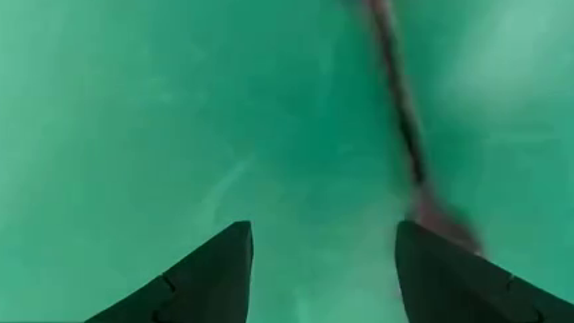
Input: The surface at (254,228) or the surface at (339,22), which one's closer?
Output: That would be the surface at (339,22).
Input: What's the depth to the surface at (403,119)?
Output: Approximately 12.8 centimetres.
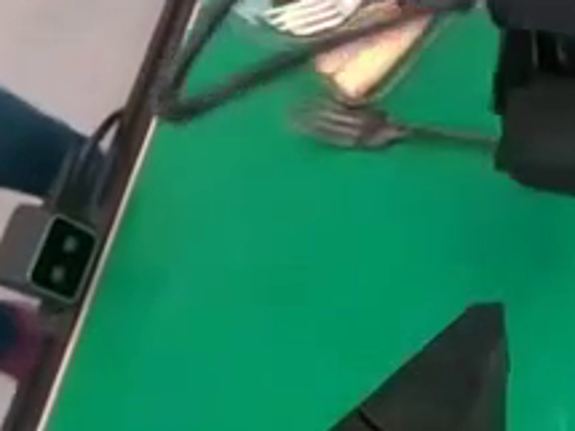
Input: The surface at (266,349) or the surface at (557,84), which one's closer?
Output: That would be the surface at (557,84).
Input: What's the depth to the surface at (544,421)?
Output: Approximately 44.5 centimetres.
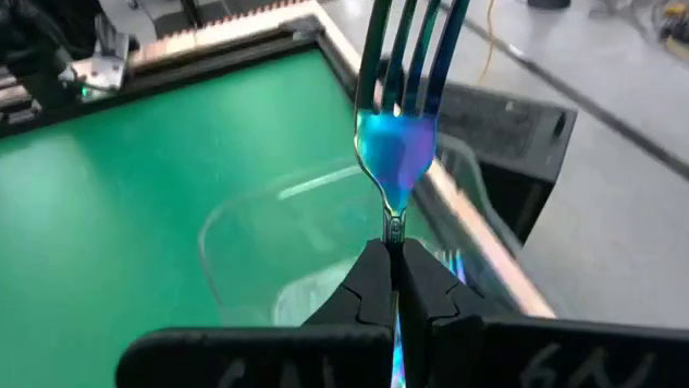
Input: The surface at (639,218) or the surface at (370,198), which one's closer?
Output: That would be the surface at (370,198).
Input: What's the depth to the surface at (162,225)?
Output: Approximately 36.6 centimetres.
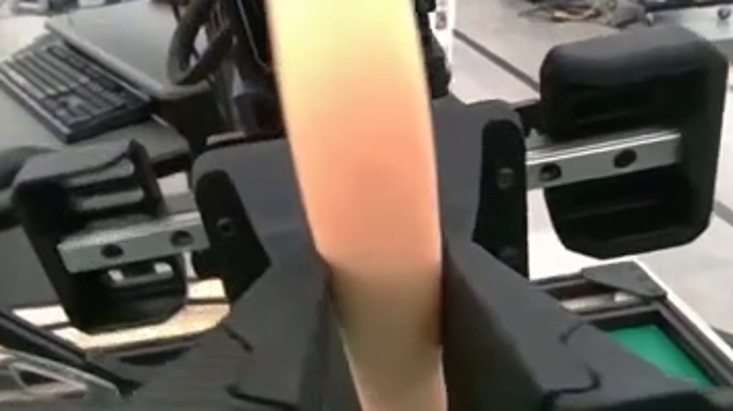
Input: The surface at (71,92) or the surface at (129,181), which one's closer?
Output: That would be the surface at (129,181).
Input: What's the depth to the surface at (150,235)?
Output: Approximately 18.6 centimetres.
